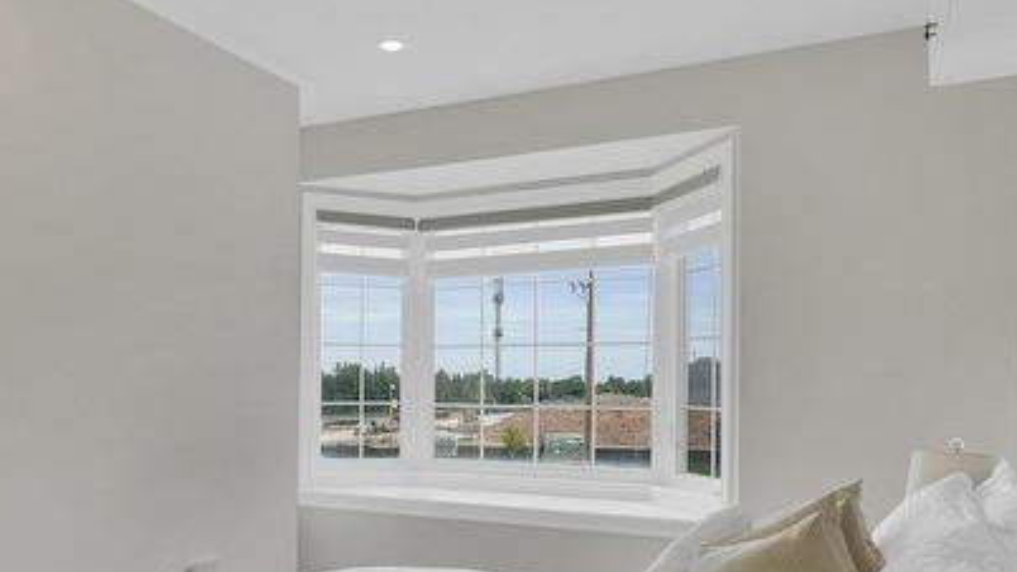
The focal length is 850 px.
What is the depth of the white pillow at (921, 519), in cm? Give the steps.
Endpoints: (872, 540), (976, 492)
True size ≈ 21.4 cm
Apparent size = √((976 − 872)² + (540 − 492)²) = 115 px
Distance = focal length × true size ÷ apparent size = 850 × 21.4 ÷ 115 = 158.2 cm
